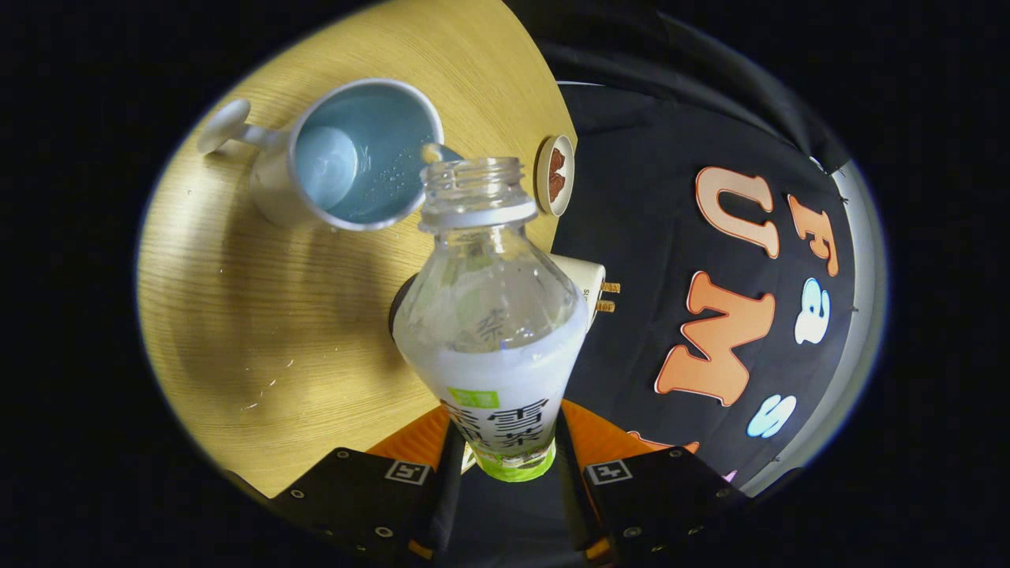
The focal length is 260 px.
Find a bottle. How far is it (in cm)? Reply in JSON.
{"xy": [494, 315], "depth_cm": 6.9}
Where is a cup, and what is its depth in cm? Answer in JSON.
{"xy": [354, 158], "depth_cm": 14.3}
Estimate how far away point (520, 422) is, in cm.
8.7
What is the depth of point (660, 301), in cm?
55.4
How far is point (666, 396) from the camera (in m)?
0.52
